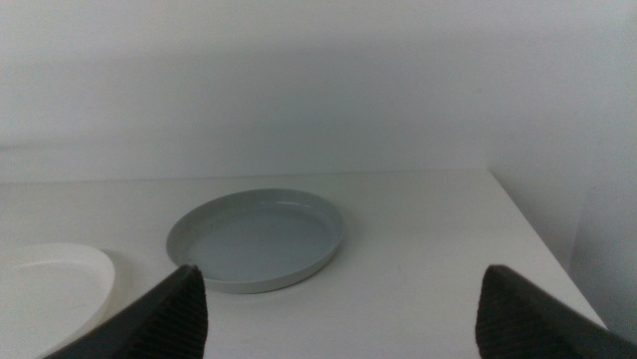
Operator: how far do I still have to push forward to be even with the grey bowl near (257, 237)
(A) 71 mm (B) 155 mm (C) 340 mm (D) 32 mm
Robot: C
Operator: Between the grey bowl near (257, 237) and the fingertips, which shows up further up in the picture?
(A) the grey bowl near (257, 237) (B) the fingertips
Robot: A
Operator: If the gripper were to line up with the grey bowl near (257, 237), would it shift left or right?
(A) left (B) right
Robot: A
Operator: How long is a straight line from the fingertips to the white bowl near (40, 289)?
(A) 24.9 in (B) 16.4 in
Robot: B
